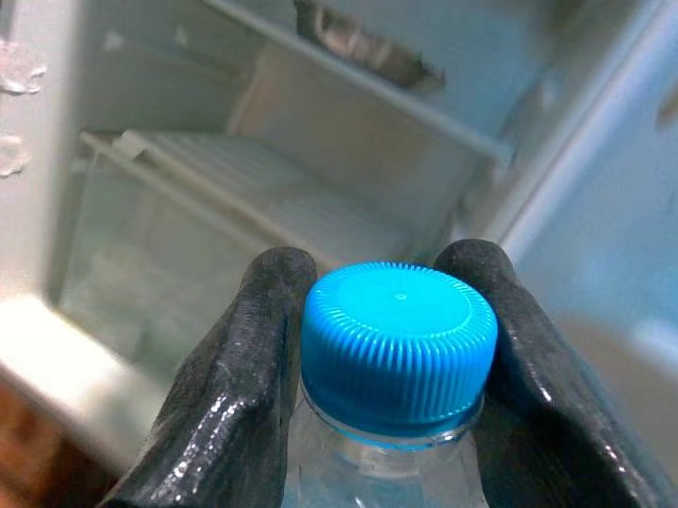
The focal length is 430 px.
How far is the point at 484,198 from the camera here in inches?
13.91

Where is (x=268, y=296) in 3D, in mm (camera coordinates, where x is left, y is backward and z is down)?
(12, -73, 8)

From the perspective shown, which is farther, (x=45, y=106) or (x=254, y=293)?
(x=45, y=106)

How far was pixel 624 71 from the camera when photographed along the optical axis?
239 mm

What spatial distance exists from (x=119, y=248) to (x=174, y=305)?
3.40 inches

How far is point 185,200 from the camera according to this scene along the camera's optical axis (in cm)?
42.4

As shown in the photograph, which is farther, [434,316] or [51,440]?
[51,440]

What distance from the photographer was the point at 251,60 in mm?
621

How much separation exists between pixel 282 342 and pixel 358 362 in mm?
13

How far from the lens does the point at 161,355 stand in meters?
0.49

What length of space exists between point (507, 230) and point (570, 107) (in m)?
0.09

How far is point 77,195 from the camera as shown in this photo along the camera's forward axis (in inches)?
18.08

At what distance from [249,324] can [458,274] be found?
0.04 metres

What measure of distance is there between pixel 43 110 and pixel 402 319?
452mm

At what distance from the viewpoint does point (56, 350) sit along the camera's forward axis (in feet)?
1.55

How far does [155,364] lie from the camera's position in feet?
1.62

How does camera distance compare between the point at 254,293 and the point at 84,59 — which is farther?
the point at 84,59

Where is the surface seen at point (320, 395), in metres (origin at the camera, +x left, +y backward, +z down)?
(0.002, -0.066, 0.023)

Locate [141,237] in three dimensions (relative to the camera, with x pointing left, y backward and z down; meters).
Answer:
(0.206, -0.452, -0.011)

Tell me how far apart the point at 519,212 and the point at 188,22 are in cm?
42.5

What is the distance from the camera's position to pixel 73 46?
0.39 m
